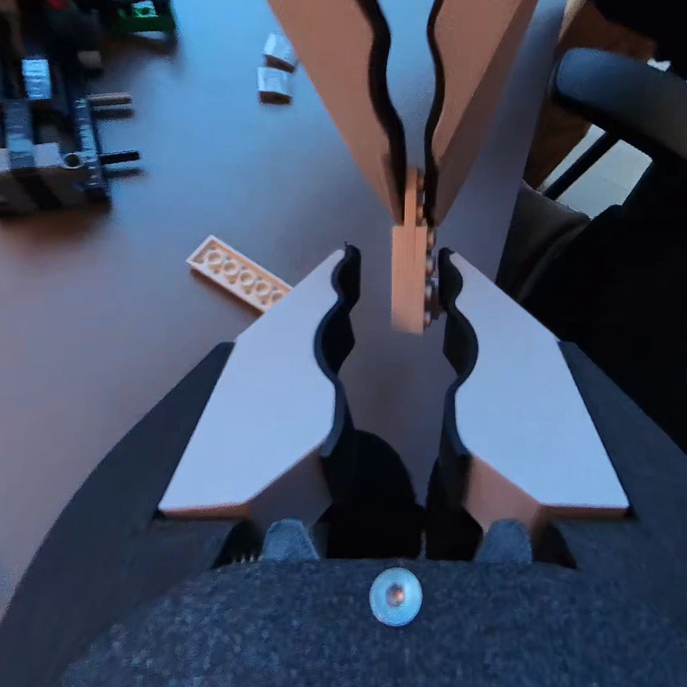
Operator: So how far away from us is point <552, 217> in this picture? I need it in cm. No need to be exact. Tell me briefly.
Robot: 38cm from the camera.
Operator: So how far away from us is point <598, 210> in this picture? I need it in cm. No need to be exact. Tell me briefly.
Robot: 112cm from the camera.
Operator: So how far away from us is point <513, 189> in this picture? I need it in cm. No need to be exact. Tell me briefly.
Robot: 23cm from the camera.
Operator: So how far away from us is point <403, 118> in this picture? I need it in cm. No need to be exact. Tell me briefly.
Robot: 23cm from the camera.
